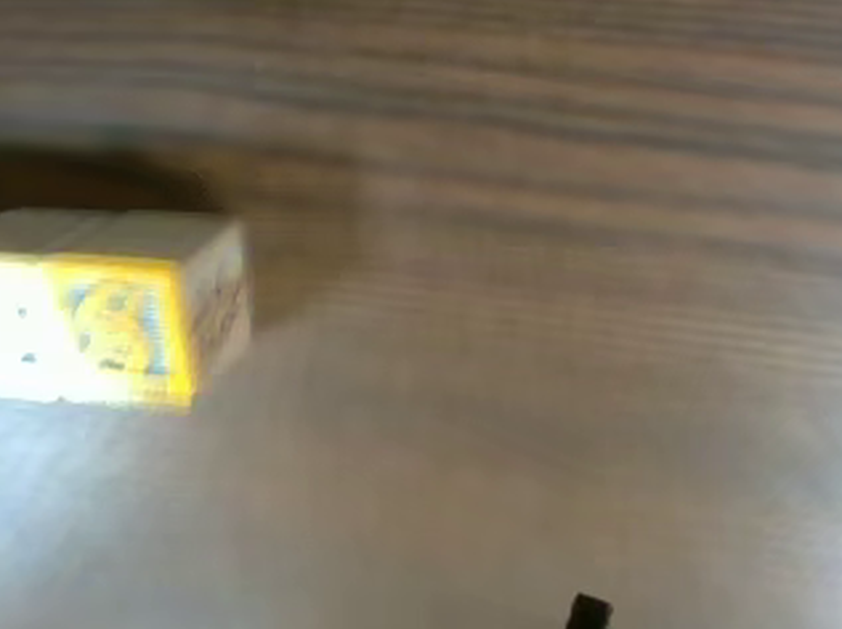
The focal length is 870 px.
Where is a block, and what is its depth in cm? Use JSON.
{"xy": [33, 303], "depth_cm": 18.4}
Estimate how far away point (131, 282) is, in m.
0.17
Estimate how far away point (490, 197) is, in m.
0.18
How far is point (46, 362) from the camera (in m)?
0.19
